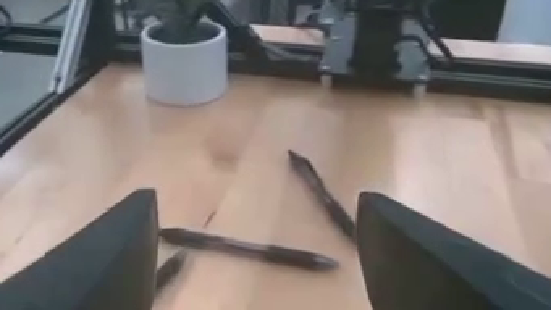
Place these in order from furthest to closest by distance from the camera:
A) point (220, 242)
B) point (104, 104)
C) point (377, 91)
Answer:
point (377, 91) → point (104, 104) → point (220, 242)

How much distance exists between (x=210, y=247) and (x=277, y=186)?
9.8 cm

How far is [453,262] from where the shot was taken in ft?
0.255

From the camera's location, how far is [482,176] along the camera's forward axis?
498 millimetres

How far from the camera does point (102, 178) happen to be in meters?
0.469

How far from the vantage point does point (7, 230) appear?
401mm

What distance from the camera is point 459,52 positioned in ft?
2.359

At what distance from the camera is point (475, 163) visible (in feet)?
1.691

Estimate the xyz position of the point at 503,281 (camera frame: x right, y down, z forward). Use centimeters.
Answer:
(2.9, 1.6, 7.1)

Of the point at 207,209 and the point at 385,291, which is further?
the point at 207,209

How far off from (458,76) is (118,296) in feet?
2.079

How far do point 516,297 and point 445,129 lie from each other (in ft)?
1.717

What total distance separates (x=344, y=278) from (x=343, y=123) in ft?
0.745

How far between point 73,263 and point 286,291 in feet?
1.019

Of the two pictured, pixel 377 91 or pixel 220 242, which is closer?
pixel 220 242

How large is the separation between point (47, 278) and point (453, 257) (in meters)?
0.056

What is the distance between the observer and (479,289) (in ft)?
0.233

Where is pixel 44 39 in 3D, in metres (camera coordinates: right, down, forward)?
(-0.331, -0.166, 0.712)

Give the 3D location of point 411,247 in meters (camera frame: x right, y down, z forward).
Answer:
(0.021, 0.015, 0.088)

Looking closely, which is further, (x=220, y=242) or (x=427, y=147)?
(x=427, y=147)

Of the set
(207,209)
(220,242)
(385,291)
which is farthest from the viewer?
(207,209)

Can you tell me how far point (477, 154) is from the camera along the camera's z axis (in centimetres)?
53.0

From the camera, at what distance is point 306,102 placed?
61.4 cm
